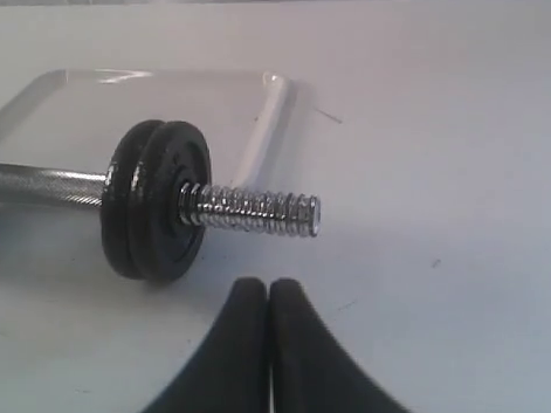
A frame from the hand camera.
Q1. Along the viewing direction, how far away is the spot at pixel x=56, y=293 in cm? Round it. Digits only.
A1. 34

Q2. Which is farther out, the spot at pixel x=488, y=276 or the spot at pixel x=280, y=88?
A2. spot at pixel x=280, y=88

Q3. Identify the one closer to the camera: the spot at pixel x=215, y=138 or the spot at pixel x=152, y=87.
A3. spot at pixel x=215, y=138

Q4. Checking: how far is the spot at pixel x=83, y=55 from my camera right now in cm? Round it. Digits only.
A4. 61

